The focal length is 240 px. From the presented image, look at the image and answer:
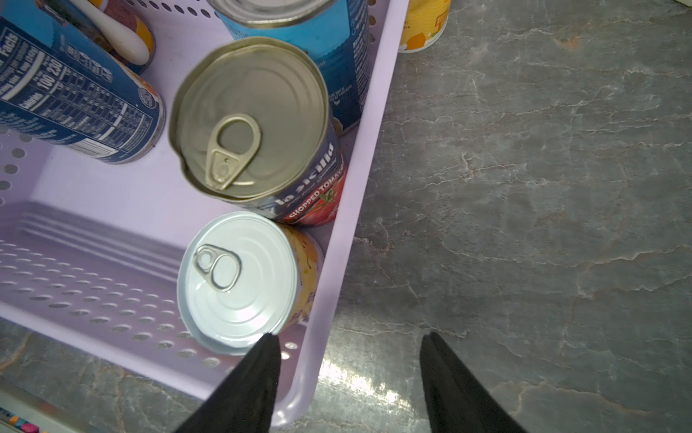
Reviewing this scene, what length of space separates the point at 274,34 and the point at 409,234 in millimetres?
152

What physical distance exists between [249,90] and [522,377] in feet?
0.800

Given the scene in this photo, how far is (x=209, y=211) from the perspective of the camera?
0.709ft

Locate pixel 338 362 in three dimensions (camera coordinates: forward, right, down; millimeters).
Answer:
(186, -7, 108)

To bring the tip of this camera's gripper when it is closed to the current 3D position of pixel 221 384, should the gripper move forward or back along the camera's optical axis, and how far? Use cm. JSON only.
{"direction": "back", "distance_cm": 3.4}

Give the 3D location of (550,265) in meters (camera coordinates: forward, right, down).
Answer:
(0.184, 0.155, 0.039)

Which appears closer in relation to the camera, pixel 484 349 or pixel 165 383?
pixel 165 383

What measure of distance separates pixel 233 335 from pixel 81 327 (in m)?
0.080

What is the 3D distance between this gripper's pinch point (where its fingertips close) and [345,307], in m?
0.100

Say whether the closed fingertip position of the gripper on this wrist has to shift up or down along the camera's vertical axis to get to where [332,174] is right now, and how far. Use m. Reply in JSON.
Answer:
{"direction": "up", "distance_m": 0.070}

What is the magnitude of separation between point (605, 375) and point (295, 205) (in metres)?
0.238

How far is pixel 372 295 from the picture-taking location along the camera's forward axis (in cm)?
19.3

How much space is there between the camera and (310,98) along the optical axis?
0.109 meters

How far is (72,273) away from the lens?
0.187 metres

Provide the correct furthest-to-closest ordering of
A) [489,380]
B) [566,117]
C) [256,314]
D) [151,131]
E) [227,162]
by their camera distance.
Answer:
[151,131] → [566,117] → [489,380] → [256,314] → [227,162]

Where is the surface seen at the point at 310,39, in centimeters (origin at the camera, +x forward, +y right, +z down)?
(12.0, -1.8, -7.9)

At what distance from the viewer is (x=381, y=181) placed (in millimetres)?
207

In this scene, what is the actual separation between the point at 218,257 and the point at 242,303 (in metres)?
0.030

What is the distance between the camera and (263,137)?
106 millimetres

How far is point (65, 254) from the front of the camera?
215 mm

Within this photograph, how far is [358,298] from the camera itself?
19.3 centimetres

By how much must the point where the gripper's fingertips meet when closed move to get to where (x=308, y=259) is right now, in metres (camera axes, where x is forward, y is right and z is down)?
(0.066, -0.026, -0.021)

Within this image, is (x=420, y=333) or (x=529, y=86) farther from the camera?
(x=529, y=86)

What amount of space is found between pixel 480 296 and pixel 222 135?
198 millimetres

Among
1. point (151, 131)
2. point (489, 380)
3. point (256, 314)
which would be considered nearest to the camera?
point (256, 314)

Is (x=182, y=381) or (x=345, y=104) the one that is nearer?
(x=182, y=381)

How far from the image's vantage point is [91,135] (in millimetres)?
192
